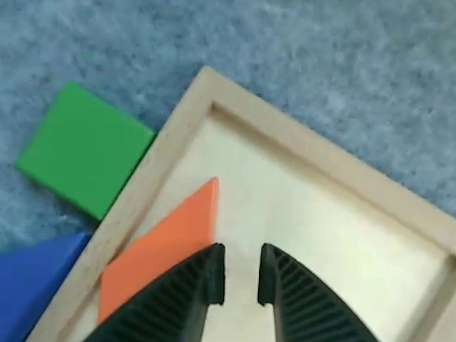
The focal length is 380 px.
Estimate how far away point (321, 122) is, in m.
0.138
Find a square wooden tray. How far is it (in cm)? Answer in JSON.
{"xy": [412, 271], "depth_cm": 13.3}
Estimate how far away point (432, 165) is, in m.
0.137
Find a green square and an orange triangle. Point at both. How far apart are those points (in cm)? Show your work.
Green square: pixel (87, 146), depth ≈ 12.8 cm
Orange triangle: pixel (185, 232), depth ≈ 12.6 cm
Gap across the image ≈ 4.4 cm
Depth gap = 12.8 - 12.6 = 0.2 cm
Total distance = √(gap across the image² + depth gap²) = √(4.4² + 0.2²) = 4.4 cm
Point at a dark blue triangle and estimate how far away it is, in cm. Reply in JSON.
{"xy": [15, 283], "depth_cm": 12.2}
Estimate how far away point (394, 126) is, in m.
0.138
